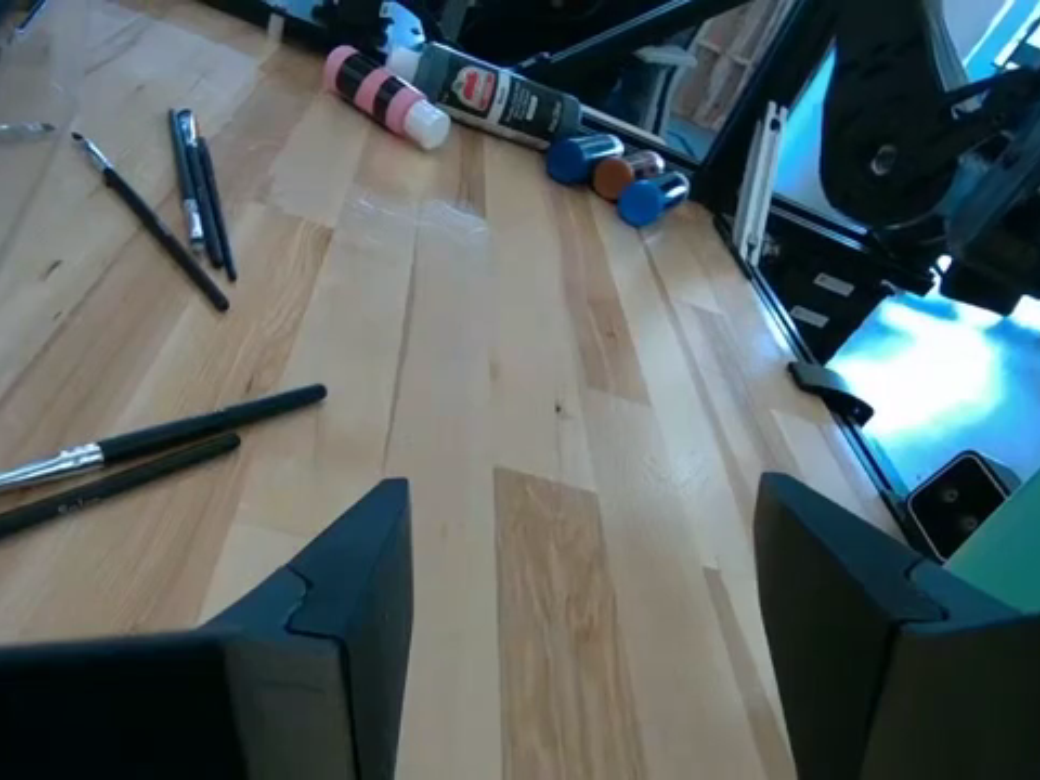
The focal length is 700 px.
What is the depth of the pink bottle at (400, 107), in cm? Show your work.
Actual span: about 10.4 cm
Edges: (328, 60), (445, 137)
Apparent span = sqrt((445 - 328)^2 + (137 - 60)^2) = 140 px
Distance from the camera = focal length * actual span / apparent span = 700 * 10.4 / 140 = 52.0 cm
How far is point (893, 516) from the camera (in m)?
0.37
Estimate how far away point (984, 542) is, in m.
0.23
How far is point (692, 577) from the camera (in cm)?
27.7
